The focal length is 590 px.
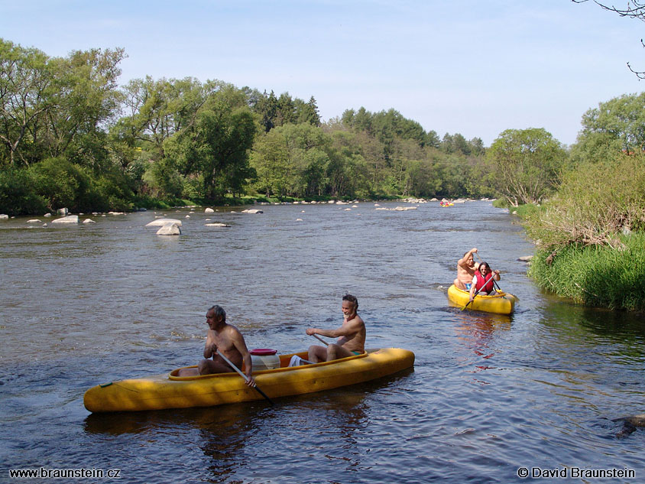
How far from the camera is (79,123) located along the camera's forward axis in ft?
142

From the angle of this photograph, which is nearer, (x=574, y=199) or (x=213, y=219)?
(x=574, y=199)

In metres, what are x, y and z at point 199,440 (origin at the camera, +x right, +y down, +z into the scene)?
(-1.28, 2.07, 6.16)

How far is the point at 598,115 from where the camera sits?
41625 millimetres

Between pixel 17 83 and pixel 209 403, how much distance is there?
38437 mm

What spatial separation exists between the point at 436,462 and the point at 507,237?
2333cm

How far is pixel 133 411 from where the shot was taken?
671 cm

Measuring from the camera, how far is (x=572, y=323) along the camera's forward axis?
11.1 m

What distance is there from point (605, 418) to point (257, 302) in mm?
8251

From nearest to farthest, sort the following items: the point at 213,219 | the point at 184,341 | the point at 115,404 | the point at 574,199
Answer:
the point at 115,404, the point at 184,341, the point at 574,199, the point at 213,219

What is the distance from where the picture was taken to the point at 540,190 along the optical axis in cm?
4609

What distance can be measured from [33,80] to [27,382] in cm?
3642

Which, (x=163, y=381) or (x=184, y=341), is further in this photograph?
(x=184, y=341)

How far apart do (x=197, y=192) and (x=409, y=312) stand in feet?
152

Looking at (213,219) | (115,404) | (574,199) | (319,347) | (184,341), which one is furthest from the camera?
(213,219)

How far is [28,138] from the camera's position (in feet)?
137

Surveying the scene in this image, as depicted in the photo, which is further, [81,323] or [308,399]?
[81,323]

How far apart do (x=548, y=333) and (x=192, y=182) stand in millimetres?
48682

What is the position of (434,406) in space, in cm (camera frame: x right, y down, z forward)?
(136, 199, 715)

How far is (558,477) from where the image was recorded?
18.0 ft

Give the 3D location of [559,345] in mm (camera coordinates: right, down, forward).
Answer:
(3920, 1704, 9742)

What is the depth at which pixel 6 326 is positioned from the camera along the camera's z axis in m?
10.9

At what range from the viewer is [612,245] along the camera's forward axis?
39.7 ft
